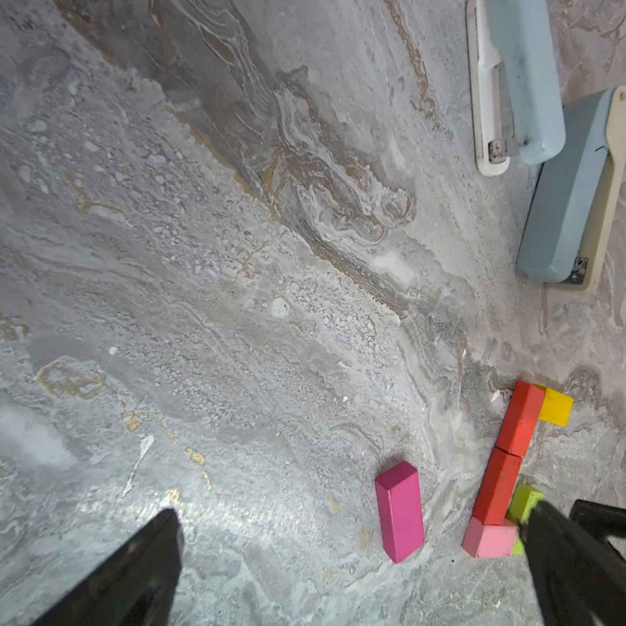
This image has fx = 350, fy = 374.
Along the approach direction, how far is the red block at pixel column 504, row 464 past the fingertips?

6.1 inches

Robot, how far forward along the approach axis is the magenta block at pixel column 400, row 503 from your fingertips?

3.8 inches

sideways + vertical offset from gripper axis to the stapler at pixel column 580, row 144

right 6.8 inches, then up 3.1 inches

Which direction, left or right, aligns the end effector with the yellow block at pixel column 556, row 409?

right

Distance the end effector must still advance to draw even with the stapler at pixel column 580, row 144?

9.1 inches

